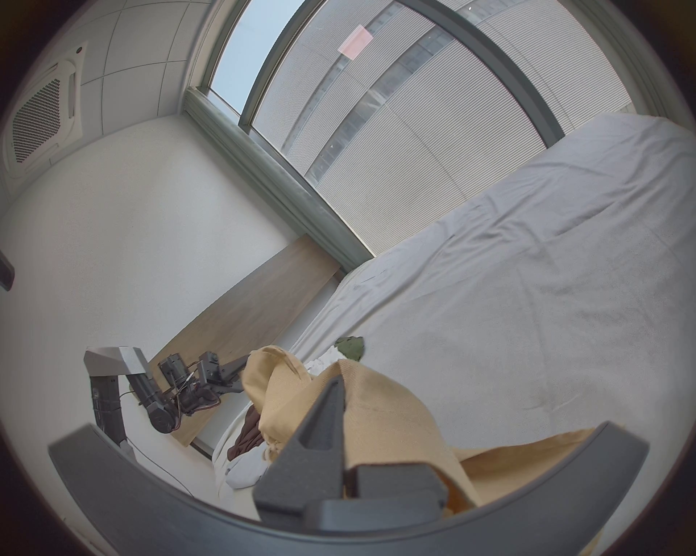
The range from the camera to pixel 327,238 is 138.6 cm.
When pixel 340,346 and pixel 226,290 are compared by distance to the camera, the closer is pixel 340,346.
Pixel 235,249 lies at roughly 114.8 cm from the camera.
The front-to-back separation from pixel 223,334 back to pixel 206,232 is 20.6 cm.
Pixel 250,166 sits 125.9 cm from the camera.
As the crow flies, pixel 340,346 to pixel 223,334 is 71.3 cm.
